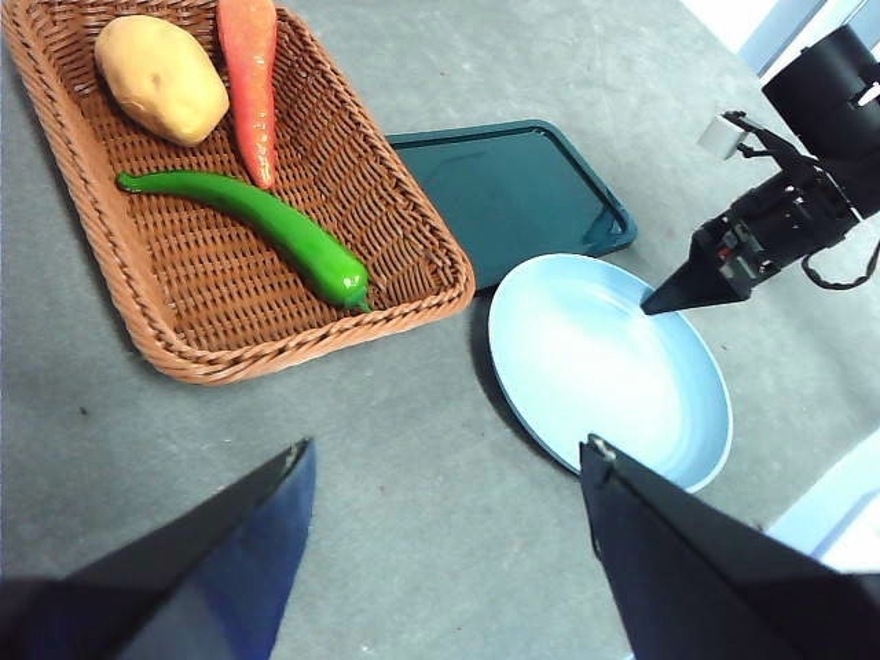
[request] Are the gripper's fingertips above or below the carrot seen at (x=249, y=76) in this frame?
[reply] Below.
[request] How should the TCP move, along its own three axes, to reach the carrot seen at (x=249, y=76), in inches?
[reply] Left 5.3 inches, then up 3.3 inches, then forward 13.3 inches.
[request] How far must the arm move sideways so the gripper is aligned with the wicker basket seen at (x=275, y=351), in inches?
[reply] Left 3.3 inches.
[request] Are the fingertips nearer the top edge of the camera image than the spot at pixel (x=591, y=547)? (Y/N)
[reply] Y.
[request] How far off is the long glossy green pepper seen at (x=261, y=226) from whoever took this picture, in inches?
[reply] 15.1 inches.
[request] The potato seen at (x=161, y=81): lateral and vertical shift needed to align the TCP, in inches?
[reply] Left 6.8 inches, then up 3.1 inches.
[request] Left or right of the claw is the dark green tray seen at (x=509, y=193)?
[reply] Right.
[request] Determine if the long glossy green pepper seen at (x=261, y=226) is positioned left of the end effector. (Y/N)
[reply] Y.
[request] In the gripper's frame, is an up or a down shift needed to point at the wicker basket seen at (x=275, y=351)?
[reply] Down.
